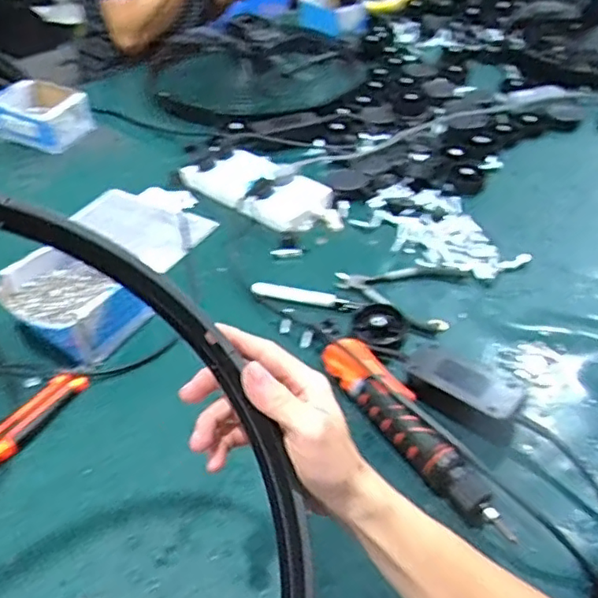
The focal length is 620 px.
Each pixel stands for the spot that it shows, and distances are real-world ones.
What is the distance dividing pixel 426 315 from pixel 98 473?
403 millimetres

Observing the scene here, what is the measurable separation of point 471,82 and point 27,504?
3.972 feet

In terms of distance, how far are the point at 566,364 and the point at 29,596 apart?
22.45 inches

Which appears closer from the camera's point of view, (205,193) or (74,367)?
(74,367)

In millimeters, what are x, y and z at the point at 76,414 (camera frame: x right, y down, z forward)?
(-238, 124, 659)

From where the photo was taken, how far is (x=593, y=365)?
0.668m

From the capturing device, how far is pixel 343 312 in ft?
2.434

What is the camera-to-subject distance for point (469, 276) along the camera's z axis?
30.99 inches

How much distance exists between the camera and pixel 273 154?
110.6 cm

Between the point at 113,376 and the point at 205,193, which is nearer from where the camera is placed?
the point at 113,376

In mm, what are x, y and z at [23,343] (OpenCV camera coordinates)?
(-332, 54, 740)

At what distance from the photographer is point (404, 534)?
408 mm

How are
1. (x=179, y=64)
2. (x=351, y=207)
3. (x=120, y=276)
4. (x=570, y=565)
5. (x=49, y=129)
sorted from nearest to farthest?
(x=120, y=276), (x=570, y=565), (x=351, y=207), (x=49, y=129), (x=179, y=64)

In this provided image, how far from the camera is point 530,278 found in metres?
0.787

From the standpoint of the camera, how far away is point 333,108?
119.4 cm

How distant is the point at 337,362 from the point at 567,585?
0.283 m

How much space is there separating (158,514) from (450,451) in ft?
0.899

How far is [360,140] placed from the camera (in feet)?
3.604

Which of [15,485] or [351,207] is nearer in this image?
[15,485]

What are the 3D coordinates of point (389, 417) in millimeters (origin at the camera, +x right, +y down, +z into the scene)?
(88, 116, 601)

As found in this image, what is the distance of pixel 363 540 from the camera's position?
42.1 centimetres

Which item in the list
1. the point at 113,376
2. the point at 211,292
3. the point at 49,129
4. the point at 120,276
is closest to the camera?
the point at 120,276

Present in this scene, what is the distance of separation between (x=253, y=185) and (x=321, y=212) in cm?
10.7
